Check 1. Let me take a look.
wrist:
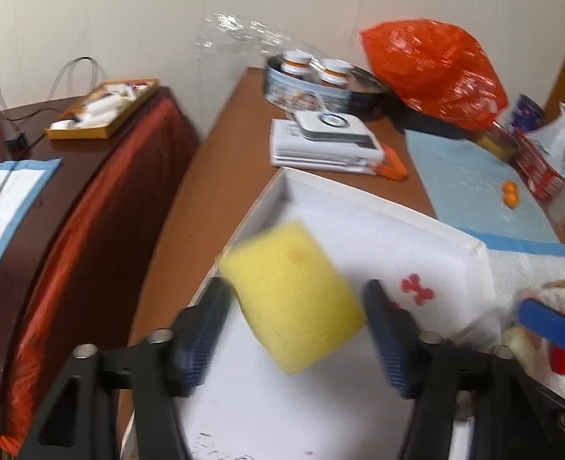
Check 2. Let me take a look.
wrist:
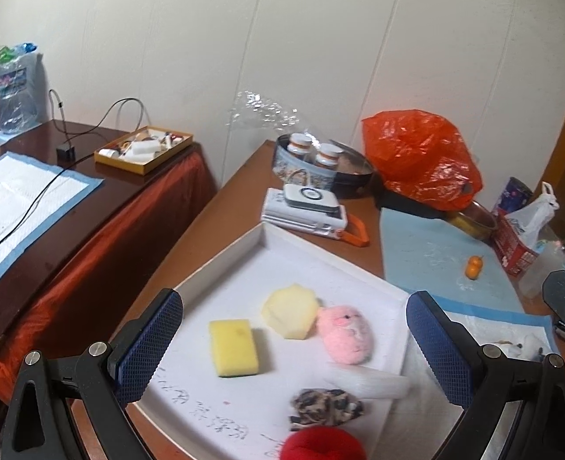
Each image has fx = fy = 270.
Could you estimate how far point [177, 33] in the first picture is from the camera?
0.543 m

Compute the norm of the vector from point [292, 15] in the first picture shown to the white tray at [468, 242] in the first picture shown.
0.632 m

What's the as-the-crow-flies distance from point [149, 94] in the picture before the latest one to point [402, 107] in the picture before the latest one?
0.625 m

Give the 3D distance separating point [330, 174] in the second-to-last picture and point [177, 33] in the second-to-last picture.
0.599 m

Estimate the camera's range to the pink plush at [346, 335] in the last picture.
0.273 m

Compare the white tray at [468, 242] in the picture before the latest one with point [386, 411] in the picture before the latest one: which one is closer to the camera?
Point [386, 411] in the picture before the latest one

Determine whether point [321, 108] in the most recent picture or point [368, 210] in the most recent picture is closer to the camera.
Point [368, 210] in the most recent picture

